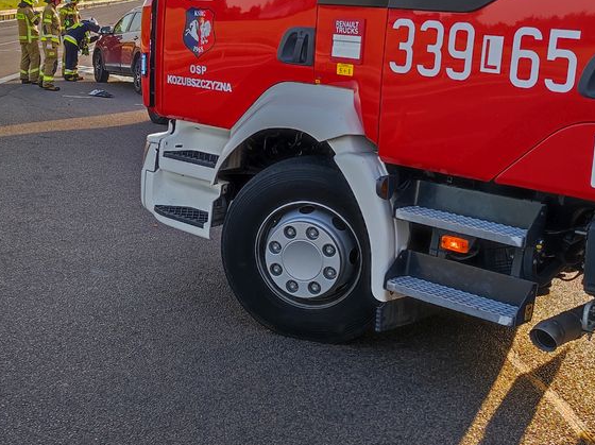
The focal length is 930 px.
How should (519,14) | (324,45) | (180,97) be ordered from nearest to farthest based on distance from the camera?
(519,14) → (324,45) → (180,97)

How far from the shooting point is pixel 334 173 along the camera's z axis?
14.5 ft

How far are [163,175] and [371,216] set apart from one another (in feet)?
5.28

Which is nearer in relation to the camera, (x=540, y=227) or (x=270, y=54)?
(x=540, y=227)

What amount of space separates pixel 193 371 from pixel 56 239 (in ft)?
8.16

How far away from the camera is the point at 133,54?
16.8 metres

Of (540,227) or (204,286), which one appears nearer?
(540,227)

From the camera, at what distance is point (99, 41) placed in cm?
1784

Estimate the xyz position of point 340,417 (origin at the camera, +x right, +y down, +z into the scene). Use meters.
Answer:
(0.17, 0.77, 3.80)

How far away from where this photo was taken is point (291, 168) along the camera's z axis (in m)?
4.58

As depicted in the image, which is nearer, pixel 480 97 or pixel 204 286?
pixel 480 97

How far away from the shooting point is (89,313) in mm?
4807

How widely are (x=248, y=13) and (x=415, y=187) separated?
1.25m

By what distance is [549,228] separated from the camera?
13.0 feet

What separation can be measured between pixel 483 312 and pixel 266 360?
3.51 feet

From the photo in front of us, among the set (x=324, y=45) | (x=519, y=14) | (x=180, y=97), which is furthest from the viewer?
(x=180, y=97)

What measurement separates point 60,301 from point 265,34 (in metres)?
1.82

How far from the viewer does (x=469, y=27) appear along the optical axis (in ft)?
12.2

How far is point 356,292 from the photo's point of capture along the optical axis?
4471mm

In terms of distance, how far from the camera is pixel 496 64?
365cm

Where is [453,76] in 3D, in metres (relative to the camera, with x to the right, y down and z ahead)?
(0.63, -0.60, 3.80)

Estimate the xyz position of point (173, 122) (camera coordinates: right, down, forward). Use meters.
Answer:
(-0.71, -0.58, 5.27)

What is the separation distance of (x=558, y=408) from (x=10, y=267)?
3265 mm
